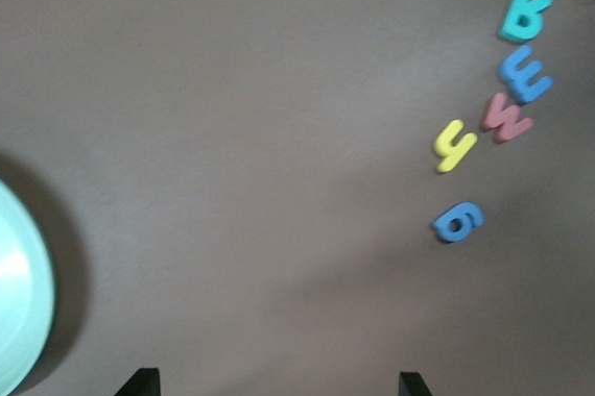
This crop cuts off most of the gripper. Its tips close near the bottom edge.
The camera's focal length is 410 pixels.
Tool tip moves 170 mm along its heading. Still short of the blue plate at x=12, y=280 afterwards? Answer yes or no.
No
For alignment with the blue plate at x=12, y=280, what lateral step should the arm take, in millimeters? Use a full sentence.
The side-to-side move that centers the gripper on the blue plate at x=12, y=280 is 201 mm to the left.
